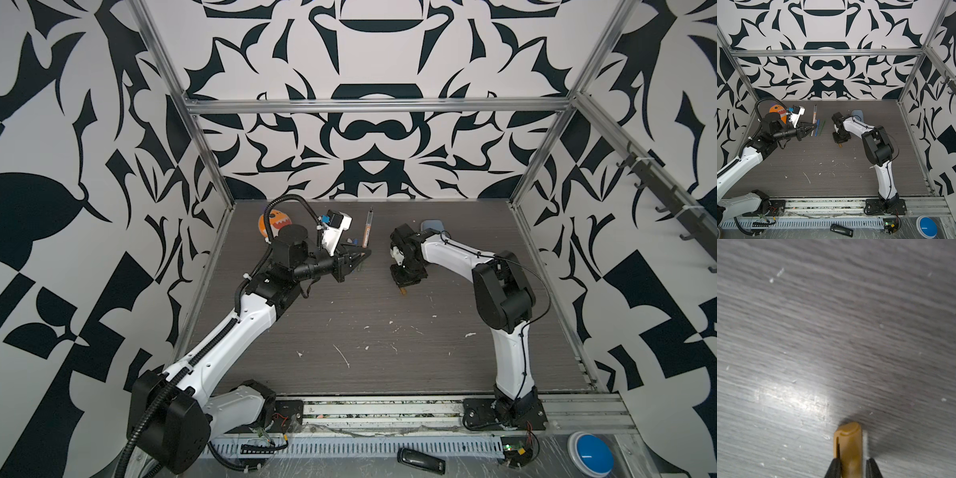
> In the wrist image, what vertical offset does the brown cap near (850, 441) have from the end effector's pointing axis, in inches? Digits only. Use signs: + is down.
-0.7
